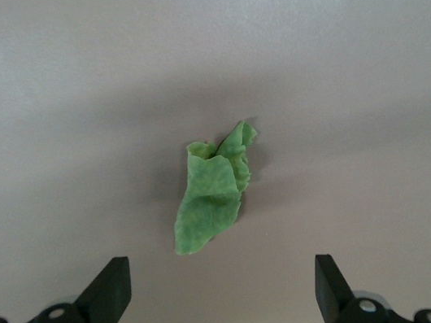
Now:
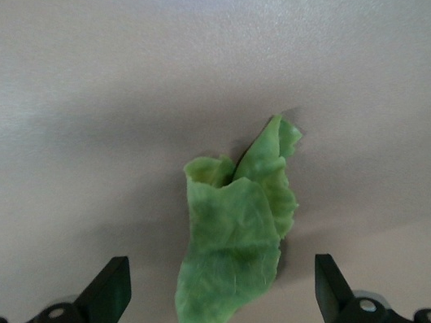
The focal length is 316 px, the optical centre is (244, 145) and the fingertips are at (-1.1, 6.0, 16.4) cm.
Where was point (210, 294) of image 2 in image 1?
[196, 224]
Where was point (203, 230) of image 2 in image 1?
[195, 183]
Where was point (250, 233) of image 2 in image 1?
[222, 188]
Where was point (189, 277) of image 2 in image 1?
[184, 211]
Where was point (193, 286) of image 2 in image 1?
[186, 218]
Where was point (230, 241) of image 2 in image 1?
[210, 191]
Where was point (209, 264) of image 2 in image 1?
[197, 205]
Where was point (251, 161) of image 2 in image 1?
[226, 146]
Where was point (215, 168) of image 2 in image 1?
[204, 148]
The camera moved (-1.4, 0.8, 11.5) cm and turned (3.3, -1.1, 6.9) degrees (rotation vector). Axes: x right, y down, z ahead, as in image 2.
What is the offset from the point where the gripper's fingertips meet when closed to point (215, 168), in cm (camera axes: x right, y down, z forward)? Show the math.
Same point in image 1: (204, 148)
Lens distortion: small
Without the rotation = (204, 148) rotated by (-3.3, 1.1, -6.9) degrees = (212, 171)
Parallax in x = 212 - 215 = -3 px, too small to triangulate
Estimated depth ~ 16.3 cm
Right of the camera = (x - centre x) * depth / focal length = (215 - 244) * 16.3 / 316 = -1.5 cm
Down from the camera = (y - centre y) * depth / focal length = (168 - 145) * 16.3 / 316 = 1.2 cm
From the fingertips = (right, down, depth) - fingertips = (-1.5, 1.2, 16.3) - (-1.1, 6.0, 16.4) = (-0.4, -4.8, -0.1) cm
Between the fingers? no
